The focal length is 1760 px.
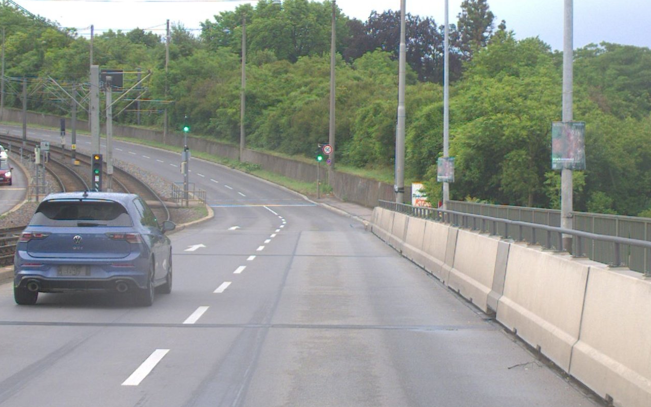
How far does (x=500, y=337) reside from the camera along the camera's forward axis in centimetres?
1858

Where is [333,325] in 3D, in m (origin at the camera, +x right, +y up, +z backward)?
(0.10, -1.37, -19.96)

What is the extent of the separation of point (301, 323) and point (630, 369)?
824 centimetres

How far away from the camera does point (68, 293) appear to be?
832 inches

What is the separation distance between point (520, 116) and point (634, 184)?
7.73m

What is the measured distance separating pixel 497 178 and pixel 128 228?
48.8m

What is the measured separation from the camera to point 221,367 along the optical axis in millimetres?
15324

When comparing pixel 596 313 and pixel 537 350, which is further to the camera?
pixel 537 350

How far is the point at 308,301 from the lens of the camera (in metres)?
24.5

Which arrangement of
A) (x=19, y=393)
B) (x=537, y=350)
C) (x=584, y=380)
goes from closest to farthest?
1. (x=19, y=393)
2. (x=584, y=380)
3. (x=537, y=350)

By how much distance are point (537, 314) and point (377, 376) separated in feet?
12.6

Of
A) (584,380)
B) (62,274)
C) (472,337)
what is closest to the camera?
(584,380)

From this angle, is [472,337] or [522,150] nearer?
[472,337]

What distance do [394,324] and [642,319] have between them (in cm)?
830

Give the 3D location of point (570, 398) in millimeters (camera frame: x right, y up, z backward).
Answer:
(1836, -1453, -13200)

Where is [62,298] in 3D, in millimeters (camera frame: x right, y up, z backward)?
(-3186, -1144, -21281)

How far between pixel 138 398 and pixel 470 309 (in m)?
10.5

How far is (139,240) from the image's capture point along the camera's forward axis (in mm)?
21343

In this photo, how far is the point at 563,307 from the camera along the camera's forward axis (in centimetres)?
1626

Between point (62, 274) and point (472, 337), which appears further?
point (62, 274)

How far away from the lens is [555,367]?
51.2 feet

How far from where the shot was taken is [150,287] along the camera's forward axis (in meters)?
21.2

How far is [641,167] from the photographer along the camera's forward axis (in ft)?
225
